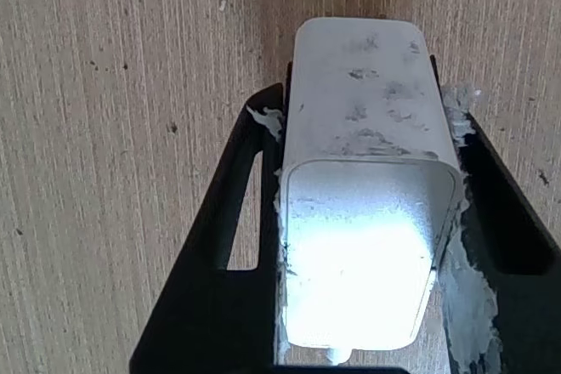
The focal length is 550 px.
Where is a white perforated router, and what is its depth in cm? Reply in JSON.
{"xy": [370, 167], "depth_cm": 9.0}
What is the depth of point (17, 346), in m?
0.198
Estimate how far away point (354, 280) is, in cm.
10.4
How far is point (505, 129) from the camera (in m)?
0.152
